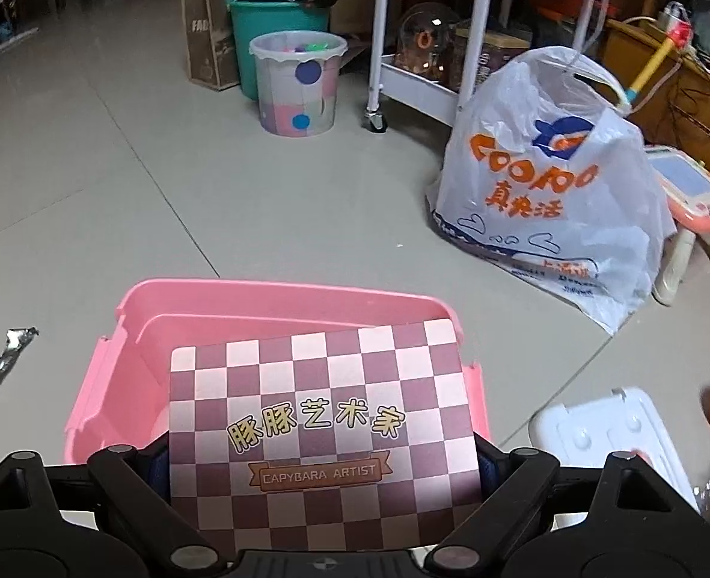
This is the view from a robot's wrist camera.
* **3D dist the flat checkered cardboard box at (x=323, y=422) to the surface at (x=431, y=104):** 76.7 cm
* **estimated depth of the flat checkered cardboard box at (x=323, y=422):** 10.9 cm
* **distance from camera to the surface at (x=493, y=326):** 56.3 cm
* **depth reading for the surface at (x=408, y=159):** 83.8 cm
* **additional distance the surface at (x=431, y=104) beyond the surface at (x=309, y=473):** 66.2 cm
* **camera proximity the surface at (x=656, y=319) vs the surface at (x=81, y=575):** the surface at (x=81, y=575)
